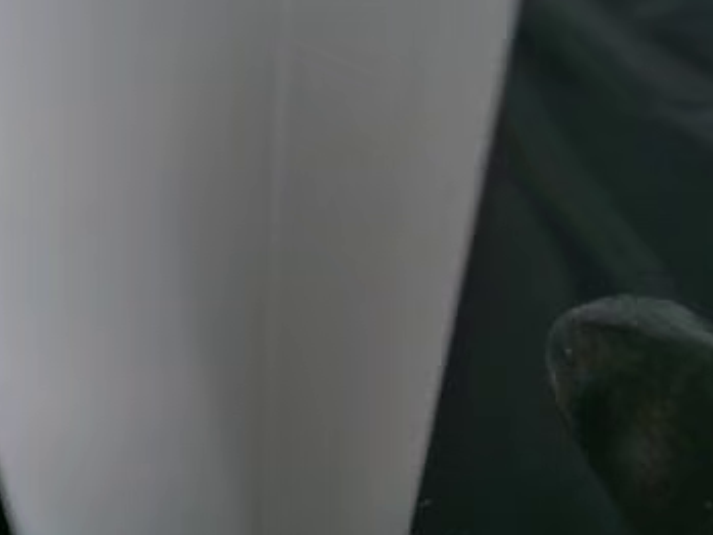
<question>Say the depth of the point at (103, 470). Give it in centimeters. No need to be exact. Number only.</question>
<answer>6</answer>
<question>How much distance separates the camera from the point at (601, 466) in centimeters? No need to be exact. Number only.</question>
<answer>9</answer>
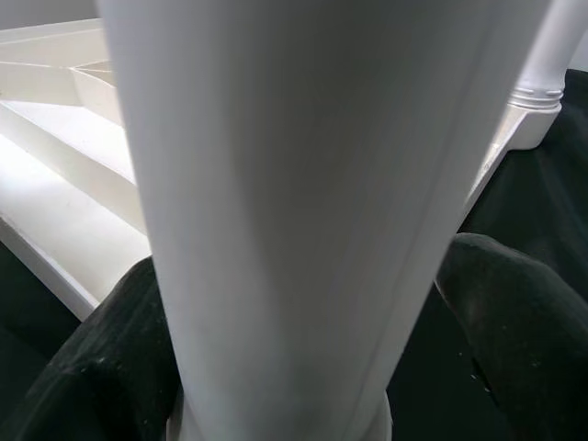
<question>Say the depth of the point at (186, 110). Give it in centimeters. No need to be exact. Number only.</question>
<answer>5</answer>
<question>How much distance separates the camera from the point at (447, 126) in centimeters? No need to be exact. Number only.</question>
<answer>5</answer>
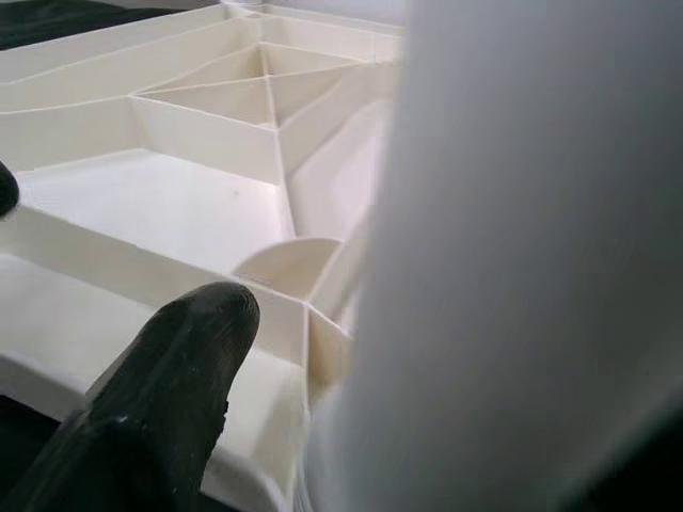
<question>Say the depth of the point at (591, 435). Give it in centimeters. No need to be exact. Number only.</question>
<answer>8</answer>
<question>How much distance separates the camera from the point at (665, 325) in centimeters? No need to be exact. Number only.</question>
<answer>8</answer>
